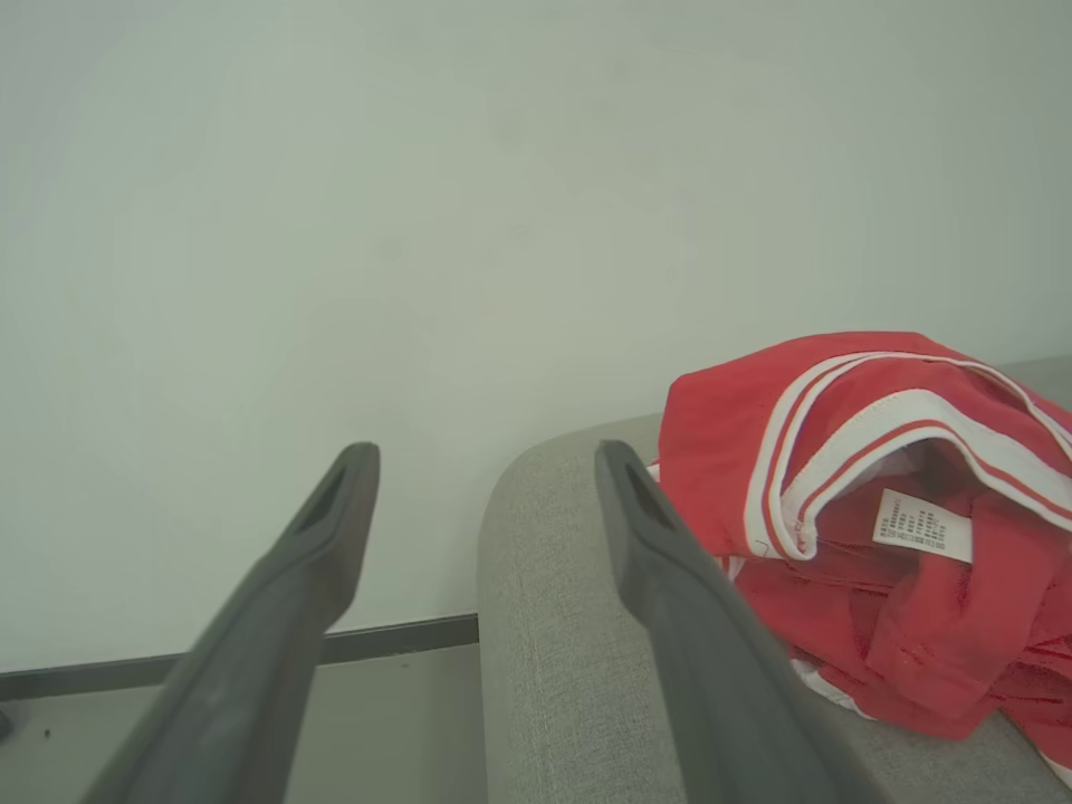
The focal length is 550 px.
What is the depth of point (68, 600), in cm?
64.2
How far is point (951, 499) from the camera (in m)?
0.208
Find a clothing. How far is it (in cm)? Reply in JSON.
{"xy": [910, 525], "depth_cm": 19.8}
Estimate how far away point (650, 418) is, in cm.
50.2
